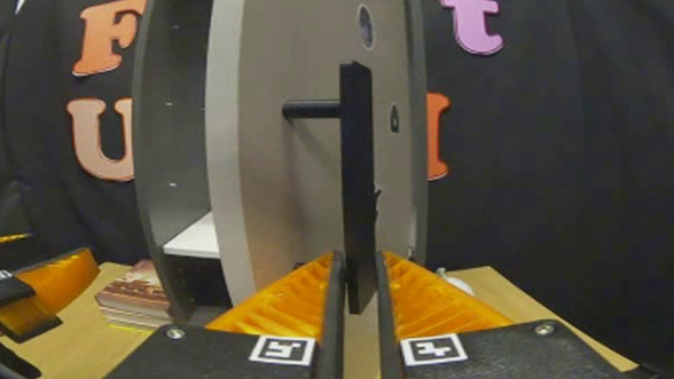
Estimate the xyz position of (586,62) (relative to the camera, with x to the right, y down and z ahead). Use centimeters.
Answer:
(85.6, -44.5, 95.9)

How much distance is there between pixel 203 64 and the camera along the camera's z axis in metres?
0.667

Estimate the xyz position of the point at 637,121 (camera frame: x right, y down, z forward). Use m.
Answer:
(0.899, -0.170, 0.803)

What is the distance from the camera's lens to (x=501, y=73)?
1.021 metres

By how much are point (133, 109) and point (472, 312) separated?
49.3 cm

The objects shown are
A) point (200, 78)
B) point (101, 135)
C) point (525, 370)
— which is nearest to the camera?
point (525, 370)

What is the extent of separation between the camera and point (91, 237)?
996 millimetres

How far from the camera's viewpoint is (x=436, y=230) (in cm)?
110.7

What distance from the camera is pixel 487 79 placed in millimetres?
1025

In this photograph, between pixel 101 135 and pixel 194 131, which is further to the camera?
pixel 101 135

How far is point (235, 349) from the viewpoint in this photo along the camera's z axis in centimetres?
7.3

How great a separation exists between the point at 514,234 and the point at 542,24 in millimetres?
825

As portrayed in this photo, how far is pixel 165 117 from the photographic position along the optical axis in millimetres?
526

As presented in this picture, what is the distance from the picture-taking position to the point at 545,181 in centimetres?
106.8

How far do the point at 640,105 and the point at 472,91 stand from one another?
55.3 centimetres

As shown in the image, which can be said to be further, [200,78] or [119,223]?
[119,223]

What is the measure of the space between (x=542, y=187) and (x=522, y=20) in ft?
2.139

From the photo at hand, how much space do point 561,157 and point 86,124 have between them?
1.518 metres

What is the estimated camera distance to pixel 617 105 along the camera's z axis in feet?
2.858

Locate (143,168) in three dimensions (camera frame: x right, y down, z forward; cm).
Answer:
(-27.6, -2.0, 47.1)

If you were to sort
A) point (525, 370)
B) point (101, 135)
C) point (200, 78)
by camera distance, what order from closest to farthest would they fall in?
point (525, 370) < point (200, 78) < point (101, 135)

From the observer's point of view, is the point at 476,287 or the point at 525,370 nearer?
the point at 525,370

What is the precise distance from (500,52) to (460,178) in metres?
0.484
